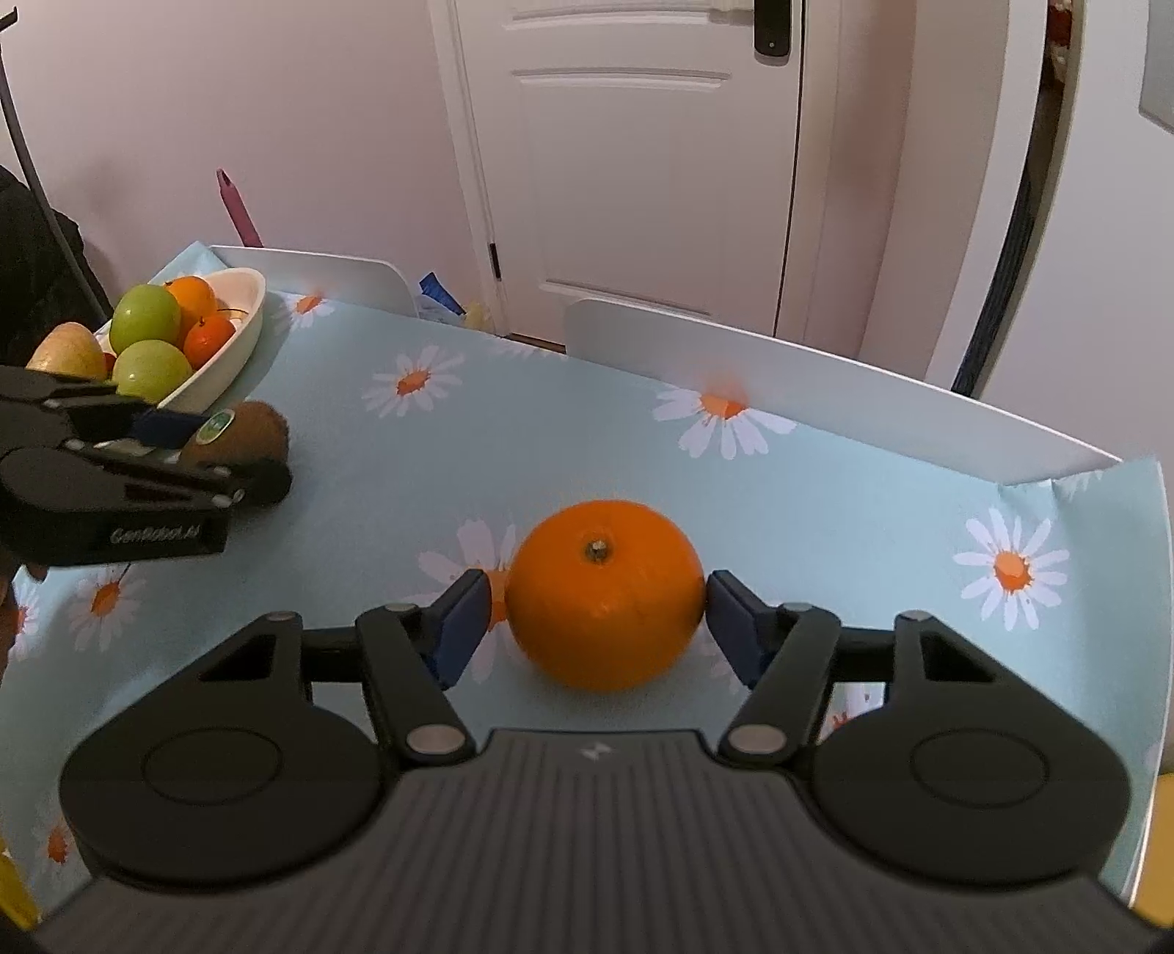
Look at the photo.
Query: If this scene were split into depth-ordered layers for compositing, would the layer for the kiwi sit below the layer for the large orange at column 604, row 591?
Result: Yes.
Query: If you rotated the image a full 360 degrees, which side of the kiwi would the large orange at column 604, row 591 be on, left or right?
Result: Right.
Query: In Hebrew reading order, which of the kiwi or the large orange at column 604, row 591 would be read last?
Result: The kiwi.
